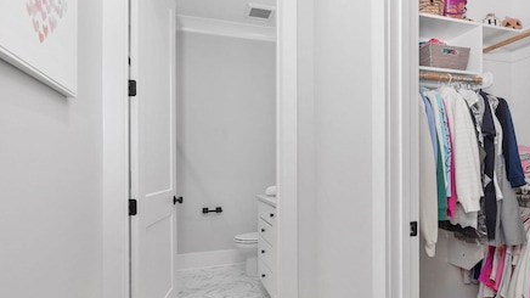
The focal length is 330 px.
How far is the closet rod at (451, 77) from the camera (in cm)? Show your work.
Endpoints: (419, 75), (482, 79)
Physical span ≈ 35.3 cm
Apparent span = √((482 − 419)² + (79 − 75)²) = 63 px
Distance from the camera = focal length × physical span ÷ apparent span = 330 × 35.3 ÷ 63 = 184.9 cm
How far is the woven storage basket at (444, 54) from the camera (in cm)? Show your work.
Endpoints: (419, 53), (469, 59)
Physical span ≈ 27.4 cm
Apparent span = √((469 − 419)² + (59 − 53)²) = 50 px
Distance from the camera = focal length × physical span ÷ apparent span = 330 × 27.4 ÷ 50 = 180.8 cm
